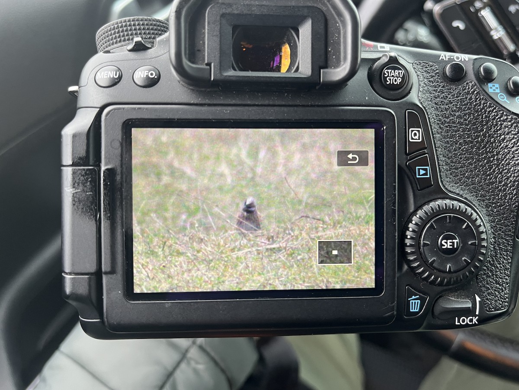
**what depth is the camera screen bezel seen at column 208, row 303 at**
Close to 15.2 cm.

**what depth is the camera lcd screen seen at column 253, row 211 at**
Close to 15.1 cm.

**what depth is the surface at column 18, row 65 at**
Close to 18.0 cm.

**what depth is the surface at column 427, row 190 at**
Close to 15.6 cm.

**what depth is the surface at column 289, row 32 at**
Close to 14.9 cm.

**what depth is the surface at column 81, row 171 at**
Close to 14.9 cm.

